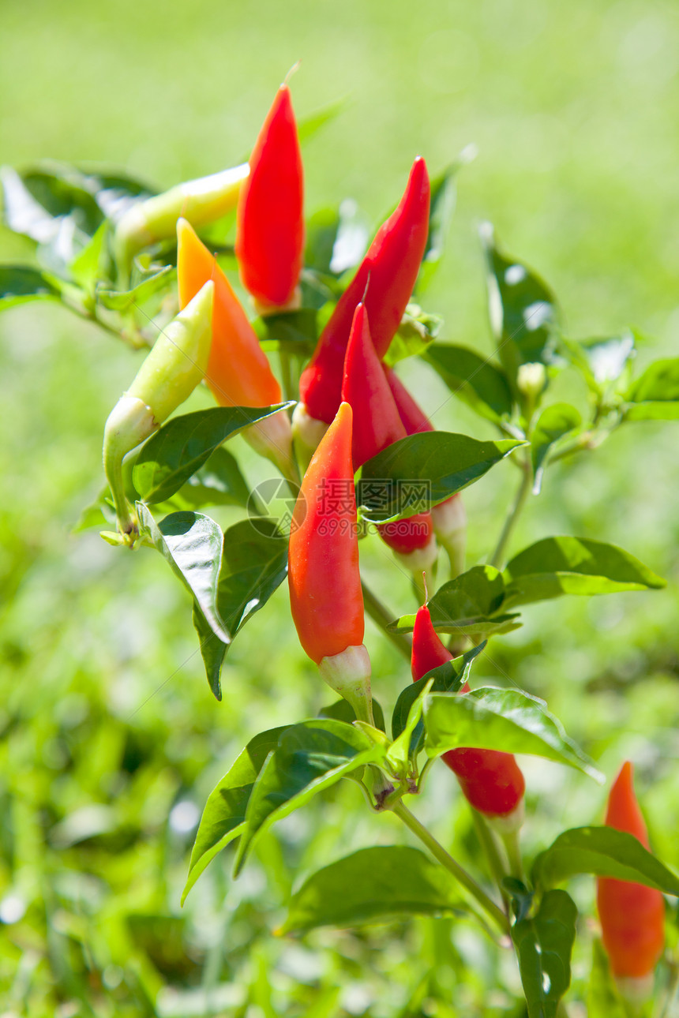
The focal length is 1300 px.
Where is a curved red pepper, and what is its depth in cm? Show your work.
Pixel: (379, 298)
Opposite edges: (309, 414), (425, 164)
Apparent size = √((425 − 309)² + (414 − 164)²) = 276 px
Actual size ≈ 4.4 cm
Depth = focal length × actual size / apparent size = 1300 × 4.4 / 276 = 20.7 cm
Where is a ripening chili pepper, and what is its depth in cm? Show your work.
Pixel: (331, 568)
Opposite edges: (340, 406), (362, 718)
Apparent size = √((362 − 340)² + (718 − 406)²) = 313 px
Actual size ≈ 4.7 cm
Depth = focal length × actual size / apparent size = 1300 × 4.7 / 313 = 19.5 cm
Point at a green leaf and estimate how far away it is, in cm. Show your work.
Pixel: (373, 890)
Opposite edges: (290, 904), (453, 877)
Apparent size = √((453 − 290)² + (904 − 877)²) = 165 px
Actual size ≈ 3.1 cm
Depth = focal length × actual size / apparent size = 1300 × 3.1 / 165 = 24.4 cm
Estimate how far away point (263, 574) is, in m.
0.202
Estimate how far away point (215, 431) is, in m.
0.196
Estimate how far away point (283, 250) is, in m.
0.221
